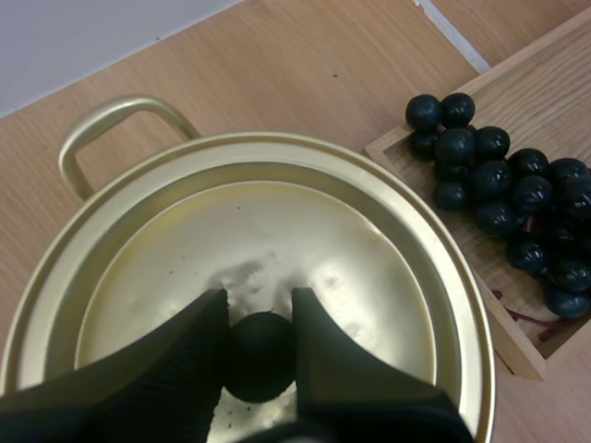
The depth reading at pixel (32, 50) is 23.4 cm.
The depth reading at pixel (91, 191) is 14.2 cm.
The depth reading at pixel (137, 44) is 24.1 cm.
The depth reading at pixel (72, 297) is 13.0 cm.
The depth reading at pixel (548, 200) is 18.3 cm.
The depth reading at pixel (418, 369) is 13.9 cm.
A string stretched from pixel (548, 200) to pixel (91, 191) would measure 21.5 cm.
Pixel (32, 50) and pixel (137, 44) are 6.6 cm apart.
